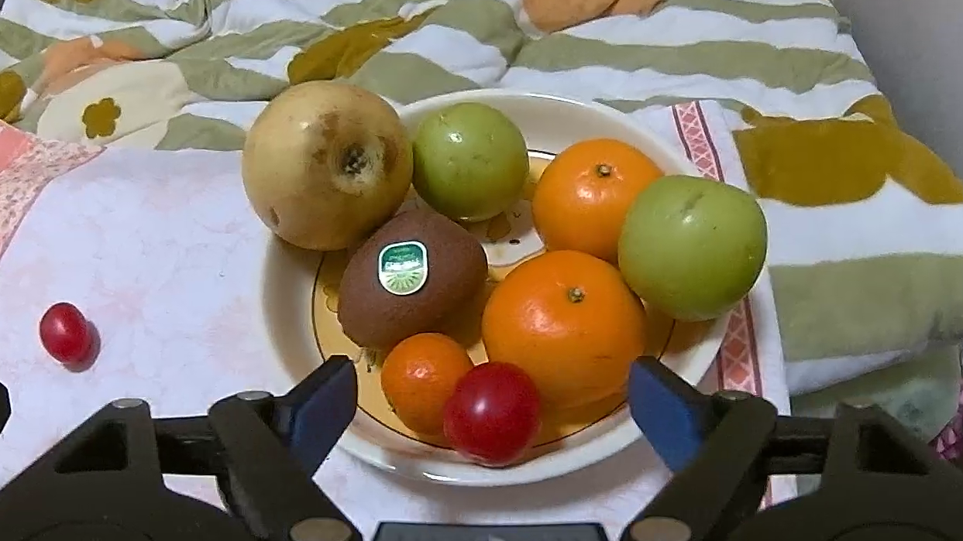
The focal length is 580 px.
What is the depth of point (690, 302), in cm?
18.2
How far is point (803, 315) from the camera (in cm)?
37.7
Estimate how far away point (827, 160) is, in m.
0.41
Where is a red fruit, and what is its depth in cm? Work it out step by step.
Pixel: (490, 415)
Opposite edges: (453, 392), (535, 433)
Apparent span = √((535 − 453)² + (433 − 392)²) = 92 px
Physical span ≈ 2.8 cm
Depth = focal length × physical span ÷ apparent span = 580 × 2.8 ÷ 92 = 17.7 cm
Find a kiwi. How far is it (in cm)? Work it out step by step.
Pixel: (387, 296)
Opposite edges: (341, 327), (467, 230)
Apparent span = √((467 − 341)² + (327 − 230)²) = 159 px
Physical span ≈ 6.2 cm
Depth = focal length × physical span ÷ apparent span = 580 × 6.2 ÷ 159 = 22.6 cm
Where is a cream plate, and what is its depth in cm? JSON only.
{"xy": [301, 282], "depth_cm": 24.9}
